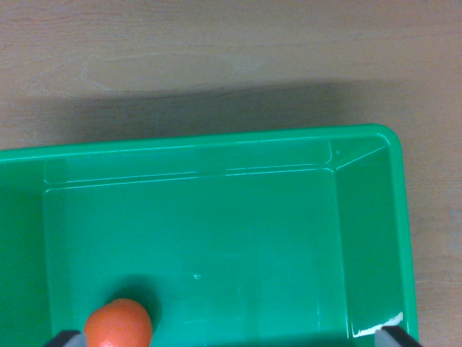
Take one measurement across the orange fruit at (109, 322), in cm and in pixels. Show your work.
Physical size ≈ 6.8 cm
Endpoints: (85, 322), (151, 322)
Size in pixels = 151 − 85 = 66 px
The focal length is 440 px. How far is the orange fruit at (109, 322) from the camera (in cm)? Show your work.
Depth = focal length × physical size / size in pixels = 440 × 6.8 / 66 = 45.3 cm
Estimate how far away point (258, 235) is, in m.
0.524
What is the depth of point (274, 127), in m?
0.533
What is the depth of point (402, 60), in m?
0.539
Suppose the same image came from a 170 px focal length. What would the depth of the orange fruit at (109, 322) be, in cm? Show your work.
Depth = focal length × physical size / size in pixels = 170 × 6.8 / 66 = 17.5 cm
